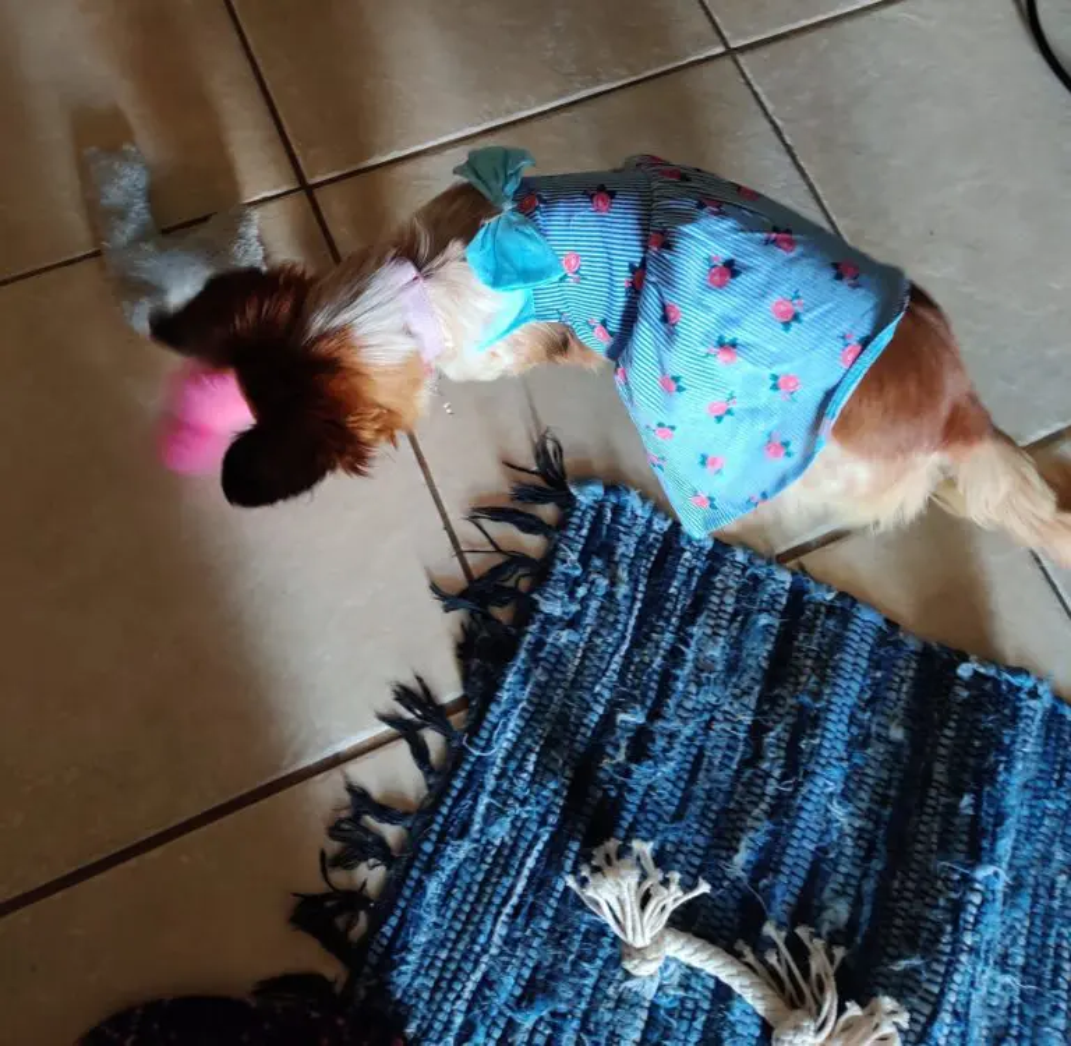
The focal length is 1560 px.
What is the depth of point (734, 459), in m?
0.993
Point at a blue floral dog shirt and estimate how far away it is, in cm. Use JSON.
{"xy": [690, 315], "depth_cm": 94.6}
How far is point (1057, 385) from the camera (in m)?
1.195
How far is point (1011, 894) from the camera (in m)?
1.067
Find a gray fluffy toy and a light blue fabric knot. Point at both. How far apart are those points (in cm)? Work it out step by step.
Gray fluffy toy: pixel (155, 253), depth ≈ 116.2 cm
Light blue fabric knot: pixel (508, 230), depth ≈ 94.7 cm
Offset in the image plane ≈ 26.7 cm
Depth offset = 116.2 - 94.7 = 21.5 cm
Total distance = sqrt(offset in the image plane^2 + depth offset^2) = sqrt(26.7^2 + 21.5^2) = 34.3 cm
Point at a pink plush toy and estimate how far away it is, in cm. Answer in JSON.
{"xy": [201, 419], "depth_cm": 109.7}
